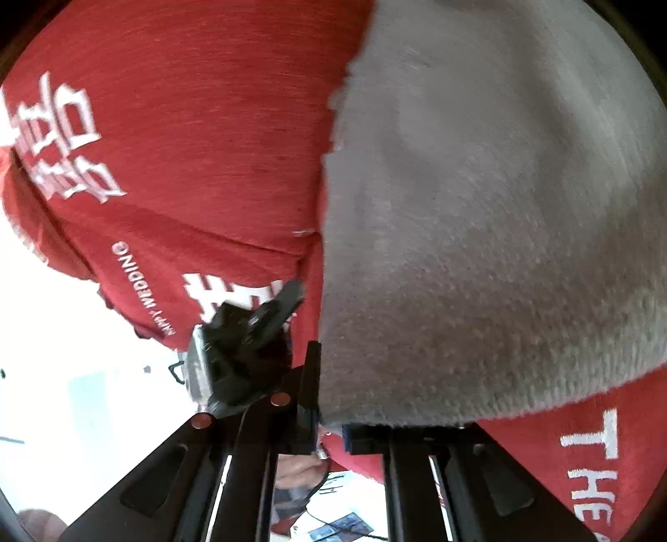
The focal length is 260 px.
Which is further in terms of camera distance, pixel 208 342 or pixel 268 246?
pixel 268 246

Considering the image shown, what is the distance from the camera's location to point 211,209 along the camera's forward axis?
0.33 metres

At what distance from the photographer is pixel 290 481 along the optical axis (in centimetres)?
17.1

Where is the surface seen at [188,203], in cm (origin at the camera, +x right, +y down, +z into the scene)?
(-19.8, -11.5, 31.2)

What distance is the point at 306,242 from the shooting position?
0.48 m

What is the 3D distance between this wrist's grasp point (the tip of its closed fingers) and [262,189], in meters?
0.27

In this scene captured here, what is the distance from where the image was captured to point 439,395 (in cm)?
6.1

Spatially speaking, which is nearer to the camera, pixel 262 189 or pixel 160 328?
pixel 262 189

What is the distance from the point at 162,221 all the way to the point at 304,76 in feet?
0.99

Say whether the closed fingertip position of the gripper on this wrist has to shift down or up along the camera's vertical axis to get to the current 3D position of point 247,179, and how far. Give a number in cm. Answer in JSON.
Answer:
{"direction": "up", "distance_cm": 16.9}

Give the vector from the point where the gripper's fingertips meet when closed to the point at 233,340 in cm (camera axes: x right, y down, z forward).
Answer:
(-6.9, 0.4, 4.3)

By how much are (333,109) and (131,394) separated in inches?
114.94

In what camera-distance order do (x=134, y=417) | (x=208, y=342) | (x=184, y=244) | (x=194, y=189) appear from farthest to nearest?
(x=134, y=417) → (x=184, y=244) → (x=194, y=189) → (x=208, y=342)

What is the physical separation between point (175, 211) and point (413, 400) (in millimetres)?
390

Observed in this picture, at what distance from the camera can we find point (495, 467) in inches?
1.72

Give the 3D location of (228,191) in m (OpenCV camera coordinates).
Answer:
(-0.132, -0.122, 0.305)

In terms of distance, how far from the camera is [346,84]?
0.21m

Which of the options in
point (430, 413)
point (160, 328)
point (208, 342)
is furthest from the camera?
point (160, 328)

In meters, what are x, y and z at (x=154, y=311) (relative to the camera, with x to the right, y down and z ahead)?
(-0.506, 0.080, 0.618)

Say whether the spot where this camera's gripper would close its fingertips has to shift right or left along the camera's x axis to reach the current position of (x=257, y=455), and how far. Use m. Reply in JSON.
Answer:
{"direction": "left", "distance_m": 0.019}

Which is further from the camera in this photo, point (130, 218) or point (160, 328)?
point (160, 328)

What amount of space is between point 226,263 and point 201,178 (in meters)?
0.21

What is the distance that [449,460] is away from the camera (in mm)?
53

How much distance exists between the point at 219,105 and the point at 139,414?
9.318 feet

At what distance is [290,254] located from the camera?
48.4cm

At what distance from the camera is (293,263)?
506 millimetres

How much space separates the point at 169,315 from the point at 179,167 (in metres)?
0.54
